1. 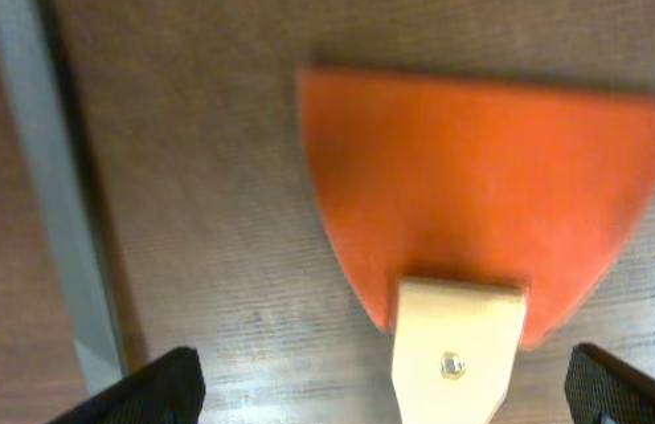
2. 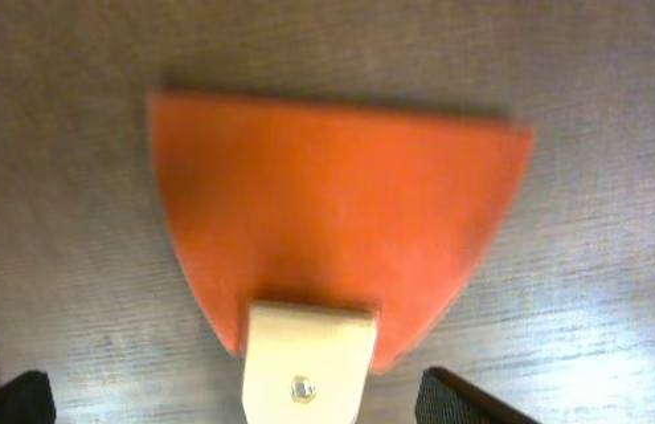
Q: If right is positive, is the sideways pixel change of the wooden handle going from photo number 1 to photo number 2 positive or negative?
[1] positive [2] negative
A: 2
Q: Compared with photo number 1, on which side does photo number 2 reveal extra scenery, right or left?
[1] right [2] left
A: 1
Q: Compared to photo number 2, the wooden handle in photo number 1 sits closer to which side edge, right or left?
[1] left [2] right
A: 2
